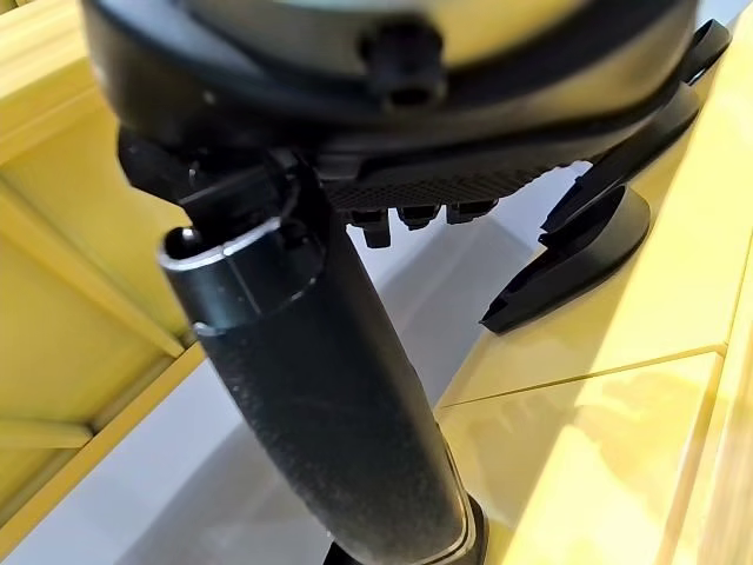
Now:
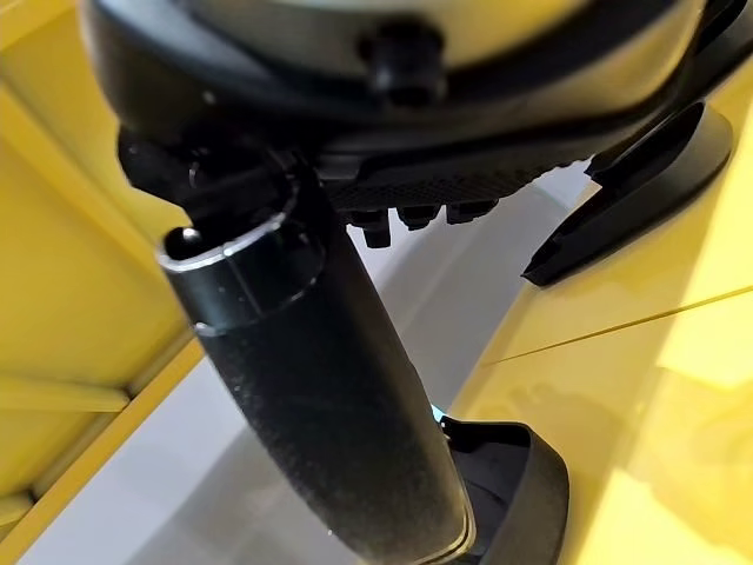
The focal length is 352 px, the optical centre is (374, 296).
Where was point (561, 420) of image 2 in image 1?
[492, 470]
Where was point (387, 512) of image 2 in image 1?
on the gripper
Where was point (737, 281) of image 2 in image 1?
[631, 355]
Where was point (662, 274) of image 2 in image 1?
[583, 339]
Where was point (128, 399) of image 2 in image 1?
[91, 435]
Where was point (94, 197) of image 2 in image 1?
[70, 261]
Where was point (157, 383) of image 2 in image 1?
[120, 419]
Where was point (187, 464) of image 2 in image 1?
[147, 499]
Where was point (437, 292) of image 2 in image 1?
[407, 330]
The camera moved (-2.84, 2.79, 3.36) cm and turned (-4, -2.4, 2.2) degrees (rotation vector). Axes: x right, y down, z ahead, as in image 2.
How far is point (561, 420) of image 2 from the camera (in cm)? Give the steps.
Match in image 1: (492, 470)
Lens distortion: small
With the camera's turn undone = (492, 470) rotated by (4, 2.4, -2.2) degrees = (511, 438)
Shift in x = 511 − 561 = -50 px
Pixels from centre = 511 − 374 = 137 px
Depth = (focal length × move right − pixels from centre × move ahead) ÷ shift = (352 × (-2.84) − 137 × 3.36) ÷ (-50) = (-999.68 − 460.32) ÷ (-50) = -1460 ÷ (-50) = 29.2 cm
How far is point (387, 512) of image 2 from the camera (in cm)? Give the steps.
Match in image 1: it moves with the camera, so can't triangulate
Depth ≈ 7.8 cm
